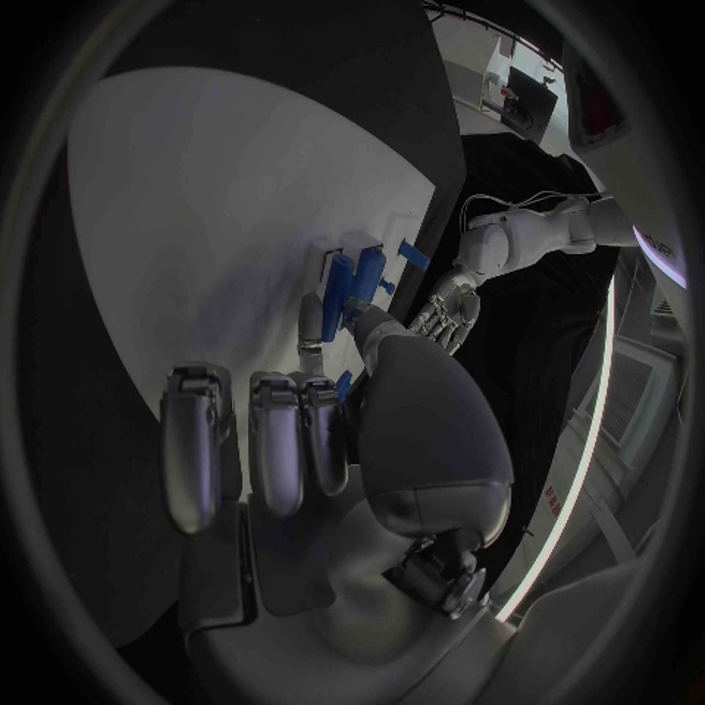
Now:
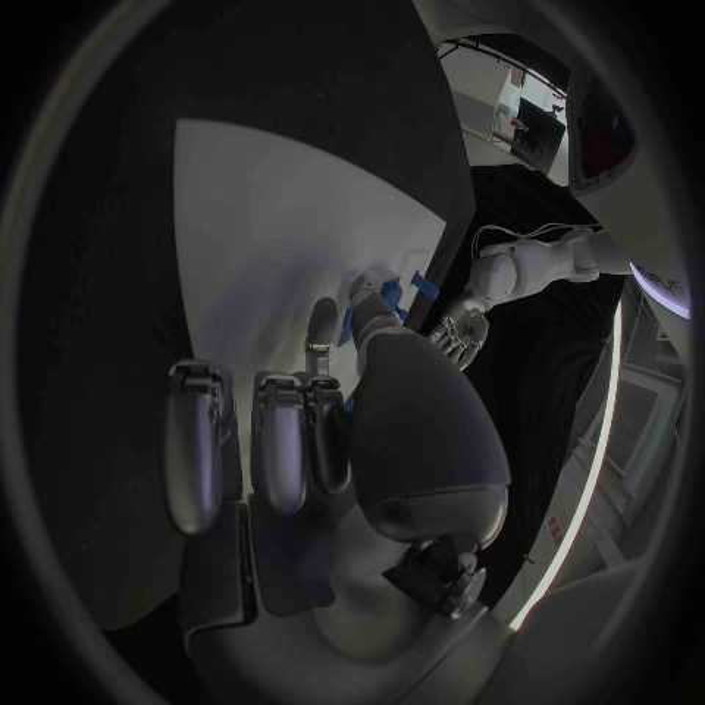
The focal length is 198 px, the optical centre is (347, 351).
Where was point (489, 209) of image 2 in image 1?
[479, 178]
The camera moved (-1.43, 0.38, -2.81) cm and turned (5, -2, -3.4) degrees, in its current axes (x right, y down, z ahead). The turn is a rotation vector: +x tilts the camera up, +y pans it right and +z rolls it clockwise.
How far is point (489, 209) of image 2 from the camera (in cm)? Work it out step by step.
In image 1: (479, 178)
Lens distortion: too large to triangulate
Depth by eye ~ 91.8 cm
